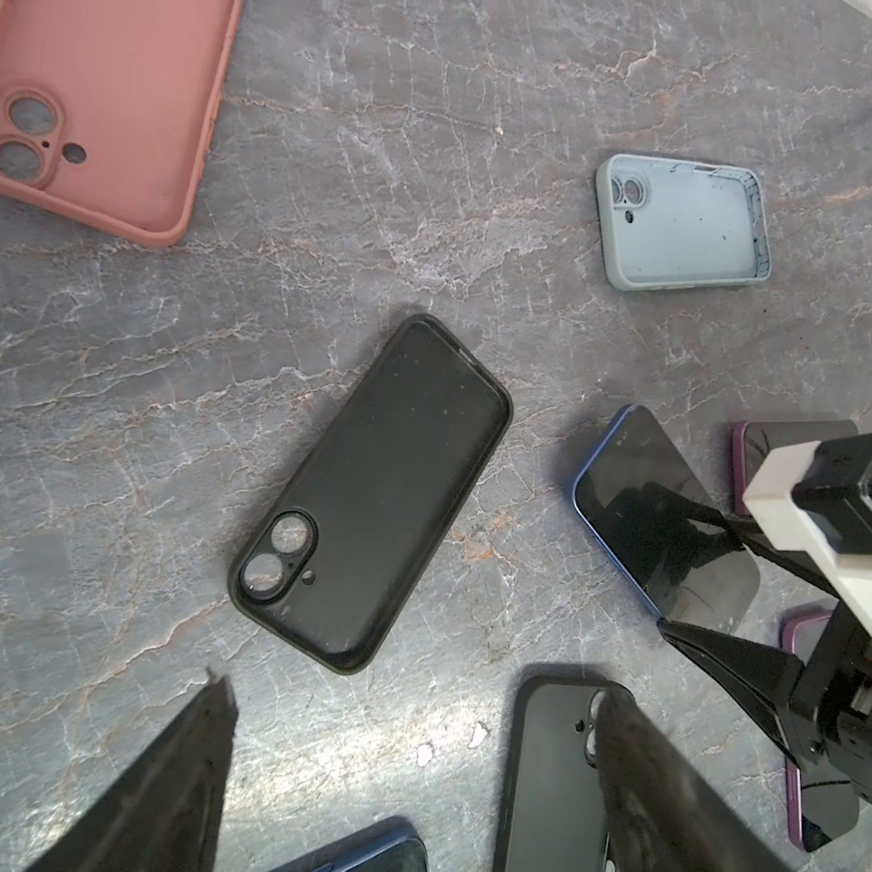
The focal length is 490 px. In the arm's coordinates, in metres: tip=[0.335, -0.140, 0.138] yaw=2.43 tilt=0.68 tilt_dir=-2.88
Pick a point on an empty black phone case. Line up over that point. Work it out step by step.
Empty black phone case: pixel (374, 491)
Spot straight below the gripper: (287, 580)
Error right in the picture ≈ 0.039 m
Error up in the picture ≈ 0.035 m
Picture right, in the arm's axes = (cos(yaw), sin(yaw)) = (cos(2.43), sin(2.43)) = (-0.757, 0.653)
Picture up, in the arm's axes = (-sin(yaw), cos(yaw)) = (-0.653, -0.757)
Move = error right × picture right + error up × picture up = 0.039 × (-0.757, 0.653) + 0.035 × (-0.653, -0.757) = (-0.052, -0.001) m
Target = tip + move = (0.335, -0.140) + (-0.052, -0.001) = (0.283, -0.141) m
Length of the move = √((-0.052)² + (-0.001)²) = 0.052 m
Lined up before moving (within 0.02 m)? 0.052 ≥ 0.02, so no
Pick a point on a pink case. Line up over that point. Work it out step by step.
Pink case: pixel (102, 113)
Spot straight below the gripper: (287, 580)
Error right in the picture ≈ -0.076 m
Error up in the picture ≈ 0.176 m
Picture right, in the arm's axes = (cos(yaw), sin(yaw)) = (cos(2.43), sin(2.43)) = (-0.757, 0.653)
Picture up, in the arm's axes = (-sin(yaw), cos(yaw)) = (-0.653, -0.757)
Move = error right × picture right + error up × picture up = -0.076 × (-0.757, 0.653) + 0.176 × (-0.653, -0.757) = (-0.057, -0.183) m
Target = tip + move = (0.335, -0.140) + (-0.057, -0.183) = (0.278, -0.323) m
Length of the move = √((-0.057)² + (-0.183)²) = 0.192 m
Lined up before moving (within 0.02 m)? 0.192 ≥ 0.02, so no
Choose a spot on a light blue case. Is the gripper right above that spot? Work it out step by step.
Light blue case: pixel (679, 222)
Spot straight below the gripper: (287, 580)
Error right in the picture ≈ 0.248 m
Error up in the picture ≈ 0.197 m
Picture right, in the arm's axes = (cos(yaw), sin(yaw)) = (cos(2.43), sin(2.43)) = (-0.757, 0.653)
Picture up, in the arm's axes = (-sin(yaw), cos(yaw)) = (-0.653, -0.757)
Move = error right × picture right + error up × picture up = 0.248 × (-0.757, 0.653) + 0.197 × (-0.653, -0.757) = (-0.316, 0.013) m
Target = tip + move = (0.335, -0.140) + (-0.316, 0.013) = (0.019, -0.127) m
Length of the move = √((-0.316)² + 0.013²) = 0.316 m
Lined up (within 0.02 m)? 0.316 ≥ 0.02, so no
